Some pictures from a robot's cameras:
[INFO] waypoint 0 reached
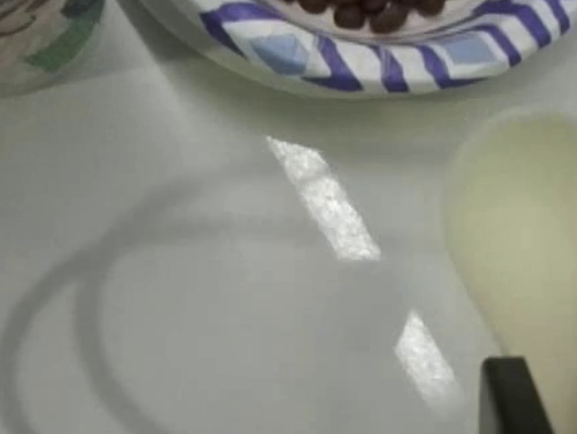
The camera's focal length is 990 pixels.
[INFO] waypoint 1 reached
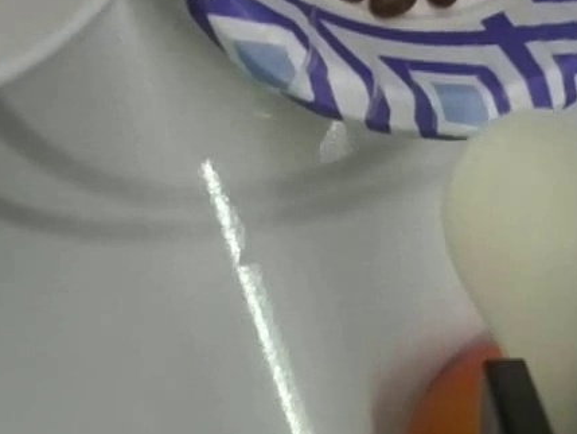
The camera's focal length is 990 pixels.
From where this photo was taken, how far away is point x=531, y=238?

approximately 17.7cm

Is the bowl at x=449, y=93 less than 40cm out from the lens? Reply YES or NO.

YES

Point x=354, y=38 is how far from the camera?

approximately 25.8cm

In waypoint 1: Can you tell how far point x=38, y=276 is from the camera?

approximately 27.6cm

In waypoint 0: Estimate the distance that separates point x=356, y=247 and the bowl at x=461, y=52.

approximately 6.5cm

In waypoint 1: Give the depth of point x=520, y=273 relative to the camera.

approximately 17.3cm

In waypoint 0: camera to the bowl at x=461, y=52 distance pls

approximately 26.5cm

